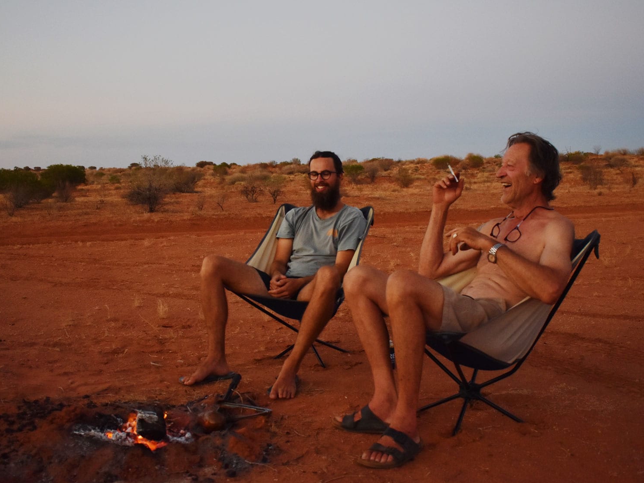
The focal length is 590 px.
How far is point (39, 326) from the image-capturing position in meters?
5.04

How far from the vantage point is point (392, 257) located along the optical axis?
329 inches

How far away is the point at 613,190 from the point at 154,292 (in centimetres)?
1792

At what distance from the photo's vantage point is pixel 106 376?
3872 mm

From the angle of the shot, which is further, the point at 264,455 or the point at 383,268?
the point at 383,268

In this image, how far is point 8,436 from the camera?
289cm

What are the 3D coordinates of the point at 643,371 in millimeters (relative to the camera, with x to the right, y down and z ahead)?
(2119, 855, 3956)

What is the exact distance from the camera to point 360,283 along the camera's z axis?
120 inches

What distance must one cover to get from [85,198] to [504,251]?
807 inches

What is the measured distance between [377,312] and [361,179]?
24789 mm

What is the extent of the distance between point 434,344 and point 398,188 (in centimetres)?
2108

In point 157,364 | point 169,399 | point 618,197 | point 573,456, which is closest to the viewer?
point 573,456

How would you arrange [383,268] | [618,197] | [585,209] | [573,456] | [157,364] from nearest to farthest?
[573,456] < [157,364] < [383,268] < [585,209] < [618,197]

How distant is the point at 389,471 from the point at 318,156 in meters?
2.27

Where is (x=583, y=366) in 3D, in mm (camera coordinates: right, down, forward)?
(1787, 855, 4094)

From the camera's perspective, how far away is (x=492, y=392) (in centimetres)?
367

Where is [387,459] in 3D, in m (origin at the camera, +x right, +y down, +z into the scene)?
(0.30, 1.00, 2.72)

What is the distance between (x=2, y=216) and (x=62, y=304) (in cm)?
1059

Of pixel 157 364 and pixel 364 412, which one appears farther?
pixel 157 364

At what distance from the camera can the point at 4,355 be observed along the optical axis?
166 inches

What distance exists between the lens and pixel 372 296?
9.97 feet

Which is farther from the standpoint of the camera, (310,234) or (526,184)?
(310,234)

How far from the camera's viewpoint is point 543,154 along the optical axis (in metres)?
3.17
